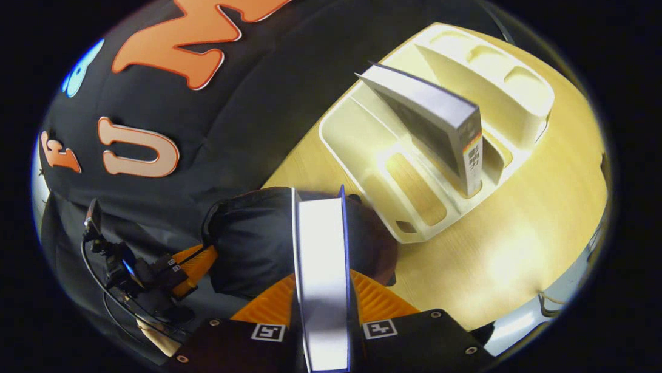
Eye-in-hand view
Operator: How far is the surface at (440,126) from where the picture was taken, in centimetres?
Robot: 15.5 centimeters
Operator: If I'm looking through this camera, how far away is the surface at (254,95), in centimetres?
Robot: 40.1 centimeters
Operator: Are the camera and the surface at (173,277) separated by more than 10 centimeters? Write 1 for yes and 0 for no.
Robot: 1
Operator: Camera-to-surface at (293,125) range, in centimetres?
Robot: 56.0 centimeters
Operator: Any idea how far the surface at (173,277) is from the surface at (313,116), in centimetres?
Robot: 58.2 centimeters
